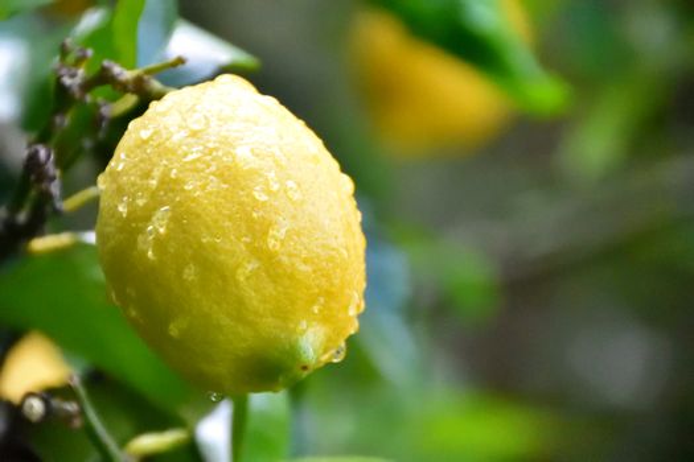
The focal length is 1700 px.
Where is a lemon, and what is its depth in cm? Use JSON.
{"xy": [231, 239], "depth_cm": 39.5}
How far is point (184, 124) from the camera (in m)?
0.41
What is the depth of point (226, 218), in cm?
39.6
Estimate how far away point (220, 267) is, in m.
0.39
